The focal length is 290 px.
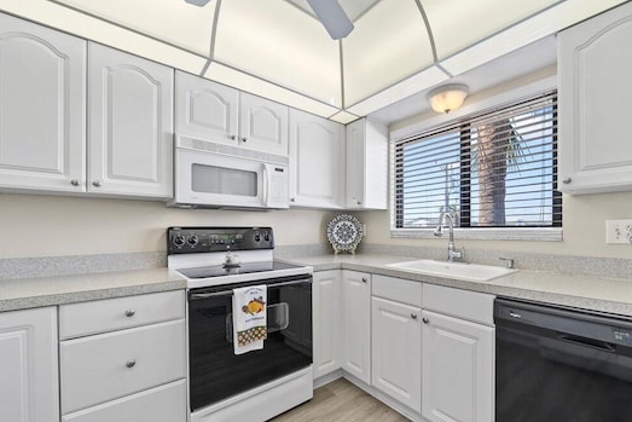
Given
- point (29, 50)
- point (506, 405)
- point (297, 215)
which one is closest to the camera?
point (506, 405)

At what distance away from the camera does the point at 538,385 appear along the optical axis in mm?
1099

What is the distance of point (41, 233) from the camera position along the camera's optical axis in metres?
1.71

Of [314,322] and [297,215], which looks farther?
[297,215]

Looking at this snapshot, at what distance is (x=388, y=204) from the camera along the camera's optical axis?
2.68 m

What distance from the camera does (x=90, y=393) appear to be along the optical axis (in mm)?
1287

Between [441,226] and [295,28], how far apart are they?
178 cm

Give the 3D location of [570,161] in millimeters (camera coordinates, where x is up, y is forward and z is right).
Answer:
(237, 1344, 1243)

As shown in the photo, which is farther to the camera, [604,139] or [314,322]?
[314,322]

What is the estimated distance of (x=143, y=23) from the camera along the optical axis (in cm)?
166

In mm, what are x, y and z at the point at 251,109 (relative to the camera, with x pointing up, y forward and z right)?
(723, 2165, -451)

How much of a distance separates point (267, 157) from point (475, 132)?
155cm

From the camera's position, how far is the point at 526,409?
1128 mm

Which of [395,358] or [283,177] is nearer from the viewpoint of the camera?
[395,358]

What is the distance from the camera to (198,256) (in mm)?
2096

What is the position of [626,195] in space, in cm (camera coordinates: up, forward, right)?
(8, 137, 158)

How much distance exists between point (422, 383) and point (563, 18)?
199 cm

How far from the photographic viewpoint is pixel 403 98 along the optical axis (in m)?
2.19

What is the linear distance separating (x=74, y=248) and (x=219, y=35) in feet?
5.07

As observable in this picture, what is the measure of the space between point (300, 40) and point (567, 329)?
228cm

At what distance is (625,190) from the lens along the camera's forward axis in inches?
53.3

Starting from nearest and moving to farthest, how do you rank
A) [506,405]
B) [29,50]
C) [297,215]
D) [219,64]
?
[506,405], [29,50], [219,64], [297,215]

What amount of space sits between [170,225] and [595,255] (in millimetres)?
2595
